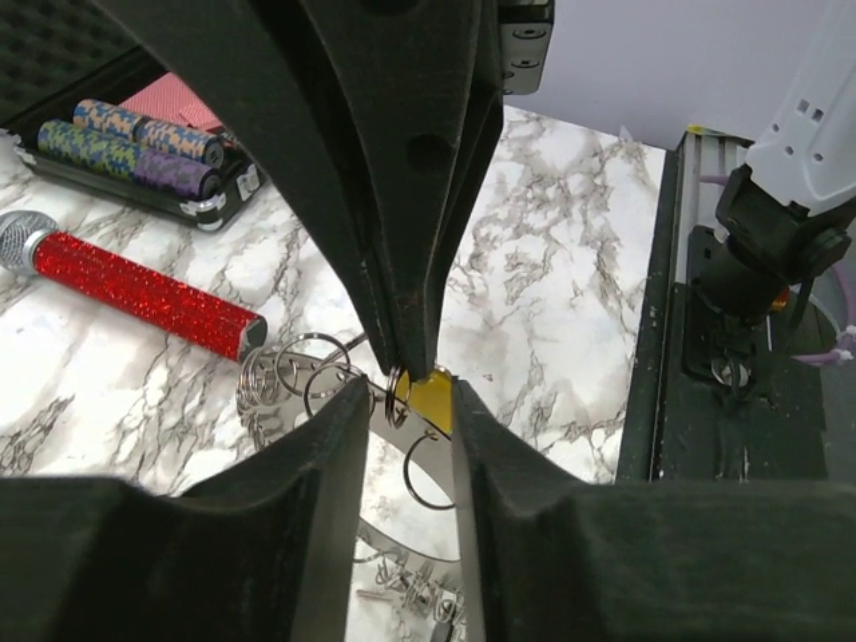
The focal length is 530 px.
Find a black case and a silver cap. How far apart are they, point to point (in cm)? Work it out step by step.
Black case: at (67, 54), depth ≈ 53.2 cm
Silver cap: at (24, 228), depth ≈ 39.7 cm
Difference in the image plane ≈ 21.3 cm
Depth difference = 53.2 − 39.7 = 13.5 cm
Total distance = √(difference in the image plane² + depth difference²) = √(21.3² + 13.5²) = 25.2 cm
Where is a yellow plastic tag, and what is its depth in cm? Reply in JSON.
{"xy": [430, 400], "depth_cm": 15.8}
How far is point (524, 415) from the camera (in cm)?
39.3
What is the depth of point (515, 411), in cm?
39.5
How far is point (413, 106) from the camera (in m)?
0.08
